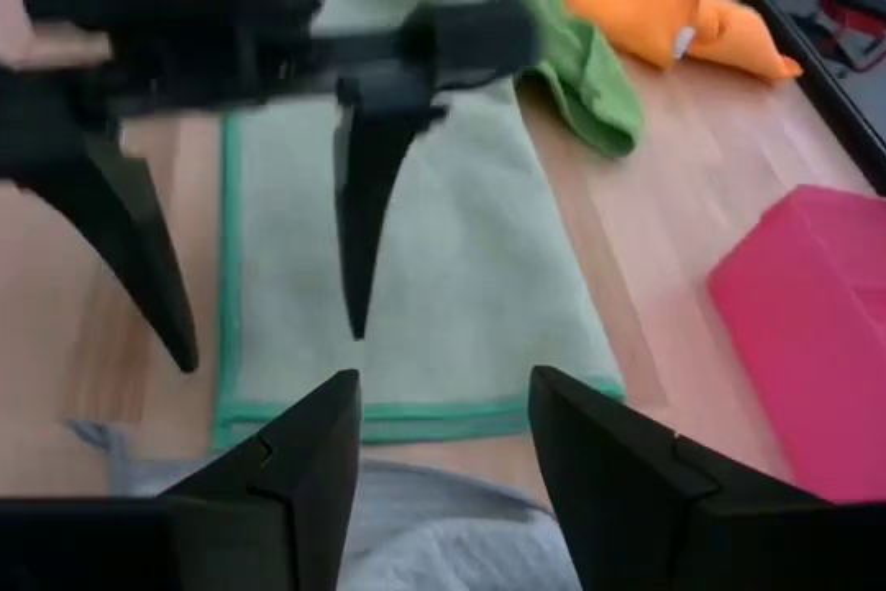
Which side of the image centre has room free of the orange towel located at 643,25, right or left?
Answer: left
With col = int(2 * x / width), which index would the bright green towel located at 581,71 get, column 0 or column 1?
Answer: column 1
